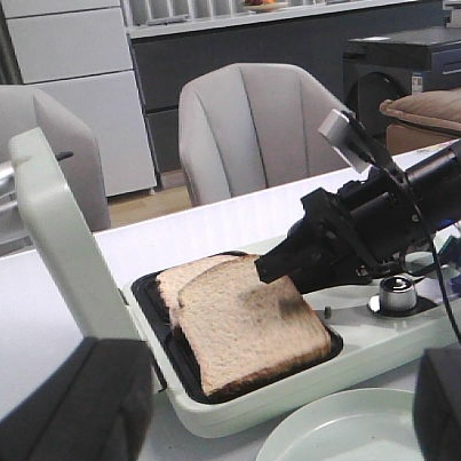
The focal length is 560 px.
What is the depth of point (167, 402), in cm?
51.0
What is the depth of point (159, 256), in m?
0.803
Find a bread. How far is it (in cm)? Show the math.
Location: (253, 331)
Opposite edges: (190, 344), (302, 299)
Apparent size = sqrt((302 - 190)^2 + (344 - 299)^2) = 121 px
True size: about 10.4 cm
Depth = focal length * true size / apparent size = 560 * 10.4 / 121 = 48.1 cm
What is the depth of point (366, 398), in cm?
46.6
